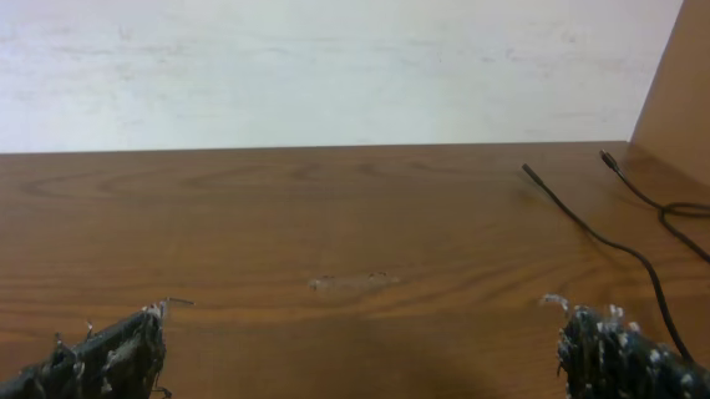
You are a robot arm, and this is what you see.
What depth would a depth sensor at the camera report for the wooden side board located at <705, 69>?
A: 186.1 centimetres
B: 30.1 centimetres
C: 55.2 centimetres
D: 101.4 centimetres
C
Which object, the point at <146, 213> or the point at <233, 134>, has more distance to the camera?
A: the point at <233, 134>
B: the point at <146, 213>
A
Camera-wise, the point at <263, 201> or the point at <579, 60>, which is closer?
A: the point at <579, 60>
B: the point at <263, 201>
B
